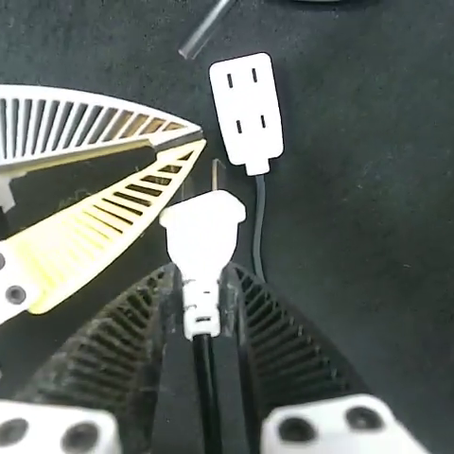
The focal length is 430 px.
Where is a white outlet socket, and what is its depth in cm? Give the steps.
Pixel: (248, 103)
Endpoints: (237, 58), (261, 174)
Span in pixels = √((261 − 237)² + (174 − 58)²) = 118 px
Actual span ≈ 5.6 cm
Distance from the camera = focal length × actual span ÷ span in pixels = 430 × 5.6 ÷ 118 = 20.4 cm
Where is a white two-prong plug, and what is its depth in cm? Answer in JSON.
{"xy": [201, 224], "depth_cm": 12.8}
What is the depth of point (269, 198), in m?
0.239
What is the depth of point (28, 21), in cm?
20.9
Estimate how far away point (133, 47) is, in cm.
21.4
